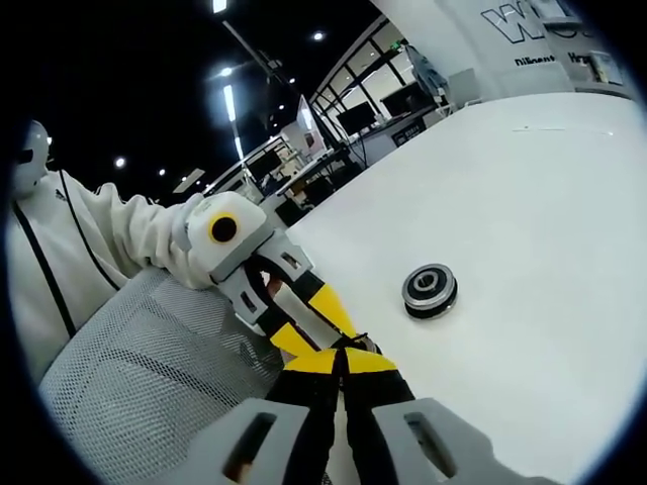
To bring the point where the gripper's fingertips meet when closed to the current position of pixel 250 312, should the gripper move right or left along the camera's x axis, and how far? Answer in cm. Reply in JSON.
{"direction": "left", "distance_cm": 7.3}

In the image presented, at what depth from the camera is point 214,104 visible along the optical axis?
2.534 m

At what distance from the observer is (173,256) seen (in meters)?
0.252

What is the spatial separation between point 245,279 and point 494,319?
20.4 centimetres

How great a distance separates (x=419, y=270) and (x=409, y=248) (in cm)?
6.6

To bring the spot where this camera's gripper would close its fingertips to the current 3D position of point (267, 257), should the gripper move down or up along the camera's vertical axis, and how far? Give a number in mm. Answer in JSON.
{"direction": "up", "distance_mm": 54}

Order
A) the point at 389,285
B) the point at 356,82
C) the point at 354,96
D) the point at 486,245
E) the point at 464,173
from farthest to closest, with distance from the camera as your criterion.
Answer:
the point at 354,96
the point at 356,82
the point at 464,173
the point at 389,285
the point at 486,245

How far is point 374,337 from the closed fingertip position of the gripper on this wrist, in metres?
0.044

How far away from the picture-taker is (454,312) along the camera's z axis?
0.430 feet

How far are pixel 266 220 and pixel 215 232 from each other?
5.0cm

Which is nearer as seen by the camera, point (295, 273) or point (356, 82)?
point (295, 273)

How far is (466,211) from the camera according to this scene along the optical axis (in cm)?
20.8

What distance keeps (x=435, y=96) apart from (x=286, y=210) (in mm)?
3134

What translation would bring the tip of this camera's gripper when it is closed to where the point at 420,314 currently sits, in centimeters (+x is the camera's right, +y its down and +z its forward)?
(6.0, -1.3, 1.9)

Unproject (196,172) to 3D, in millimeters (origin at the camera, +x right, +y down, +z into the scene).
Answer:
(-3303, -1840, 4178)

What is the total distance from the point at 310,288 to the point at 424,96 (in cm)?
279.9

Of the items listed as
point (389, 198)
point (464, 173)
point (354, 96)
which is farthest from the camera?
point (354, 96)

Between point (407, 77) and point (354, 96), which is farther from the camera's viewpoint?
point (354, 96)

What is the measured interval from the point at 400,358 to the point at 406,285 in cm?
5.7

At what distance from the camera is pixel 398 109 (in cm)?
282.3

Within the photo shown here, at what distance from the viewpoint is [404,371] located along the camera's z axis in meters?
0.119

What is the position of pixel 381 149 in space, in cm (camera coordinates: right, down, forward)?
(53.2, -109.6, 214.4)

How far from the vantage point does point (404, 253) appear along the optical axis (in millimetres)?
222

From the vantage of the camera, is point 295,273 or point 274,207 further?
point 274,207

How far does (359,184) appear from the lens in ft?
1.868

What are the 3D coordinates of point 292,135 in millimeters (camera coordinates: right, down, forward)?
(-1077, -2980, 5052)

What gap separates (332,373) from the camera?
78 mm
